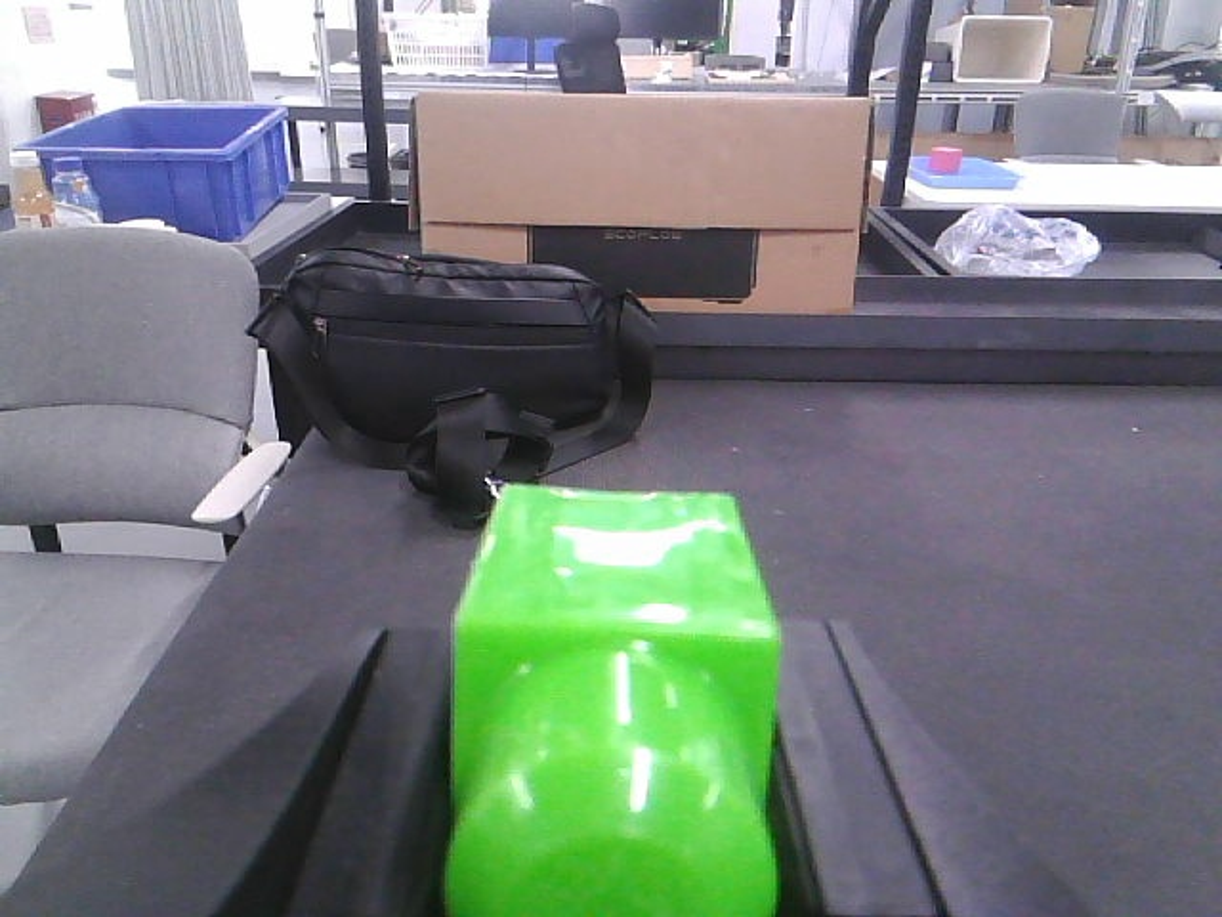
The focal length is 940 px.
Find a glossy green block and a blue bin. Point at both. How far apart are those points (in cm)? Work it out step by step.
Glossy green block: pixel (615, 744), depth ≈ 7.6 cm
Blue bin: pixel (165, 165), depth ≈ 146.4 cm
Gap across the image ≈ 77.7 cm
Depth gap = 146.4 - 7.6 = 138.8 cm
Total distance = √(gap across the image² + depth gap²) = √(77.7² + 138.8²) = 159.1 cm
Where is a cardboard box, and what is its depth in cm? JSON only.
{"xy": [642, 191], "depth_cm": 94.8}
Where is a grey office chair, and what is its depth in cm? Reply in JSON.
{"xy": [113, 383], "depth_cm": 124.4}
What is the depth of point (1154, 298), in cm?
124.2
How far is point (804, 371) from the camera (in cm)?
100.4
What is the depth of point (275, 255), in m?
1.391
